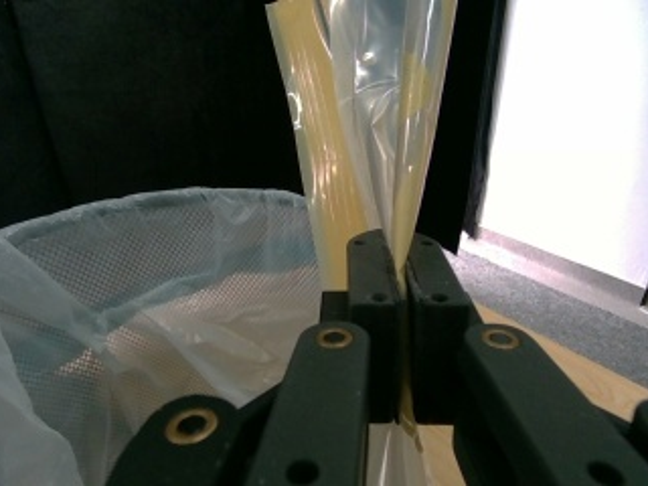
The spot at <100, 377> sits 0.30 meters from the camera.
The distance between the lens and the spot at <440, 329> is 0.08 meters.
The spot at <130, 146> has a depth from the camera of 1.18 meters.
